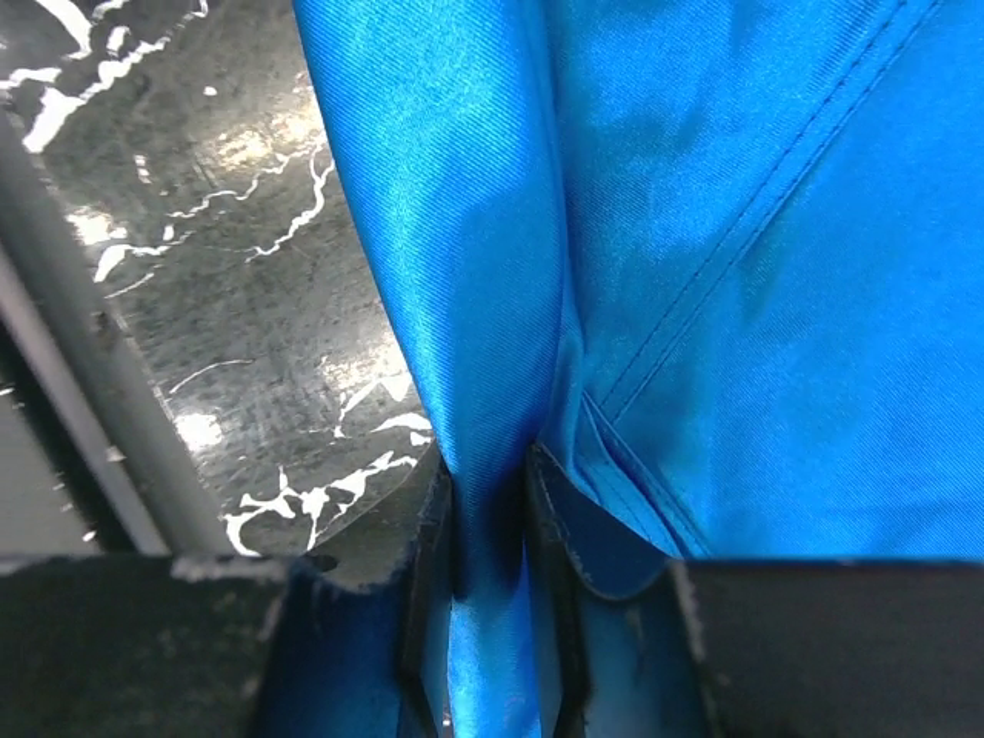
Input: Current distance from fingertips to the blue cloth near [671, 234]?
Output: about 66 millimetres
